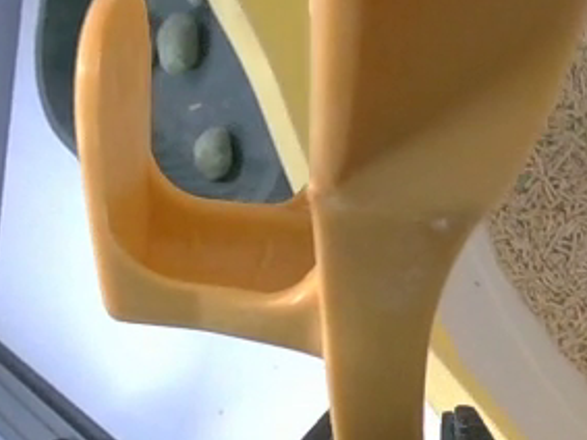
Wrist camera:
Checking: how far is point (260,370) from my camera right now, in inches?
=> Looks like 20.1 in.
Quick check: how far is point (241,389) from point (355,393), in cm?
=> Close to 44.9 cm.
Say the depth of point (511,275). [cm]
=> 33.6 cm.
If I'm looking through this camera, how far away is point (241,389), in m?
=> Its depth is about 0.525 m.
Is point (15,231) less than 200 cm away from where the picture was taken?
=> Yes.
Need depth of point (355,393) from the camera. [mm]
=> 87 mm from the camera.
